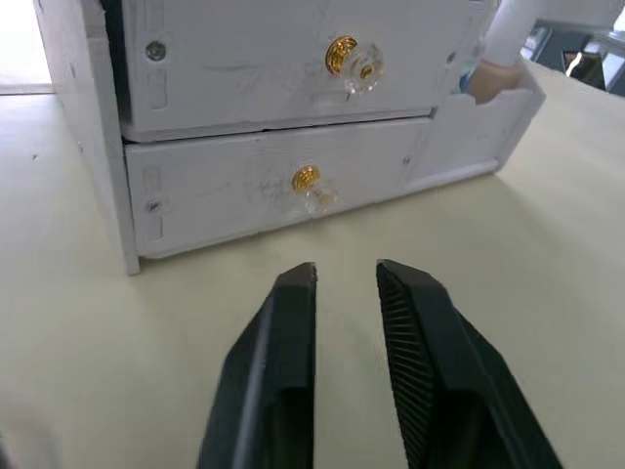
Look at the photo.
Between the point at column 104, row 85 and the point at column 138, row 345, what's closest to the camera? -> the point at column 104, row 85
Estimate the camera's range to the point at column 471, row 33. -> approximately 17.5 cm
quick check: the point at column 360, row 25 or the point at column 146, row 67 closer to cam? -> the point at column 146, row 67
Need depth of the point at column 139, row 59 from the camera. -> approximately 10.4 cm
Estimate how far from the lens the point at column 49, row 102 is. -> approximately 25.1 cm
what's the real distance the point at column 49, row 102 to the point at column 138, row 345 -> approximately 20.1 cm
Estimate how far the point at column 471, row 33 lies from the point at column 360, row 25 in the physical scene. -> approximately 7.0 cm
